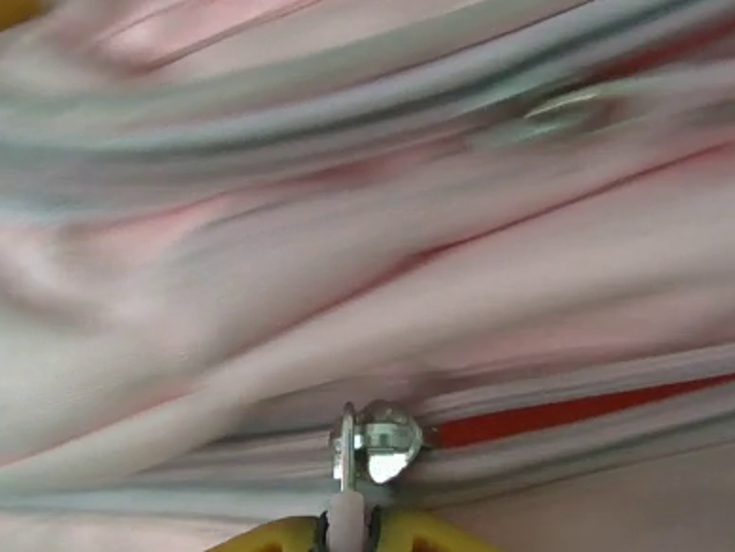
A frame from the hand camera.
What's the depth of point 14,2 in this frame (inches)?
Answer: 4.9
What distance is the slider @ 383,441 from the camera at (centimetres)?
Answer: 9.2
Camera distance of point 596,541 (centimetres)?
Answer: 9.9
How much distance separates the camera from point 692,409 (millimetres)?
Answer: 94
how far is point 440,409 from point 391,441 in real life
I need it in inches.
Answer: 0.4
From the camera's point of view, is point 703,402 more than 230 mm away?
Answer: No
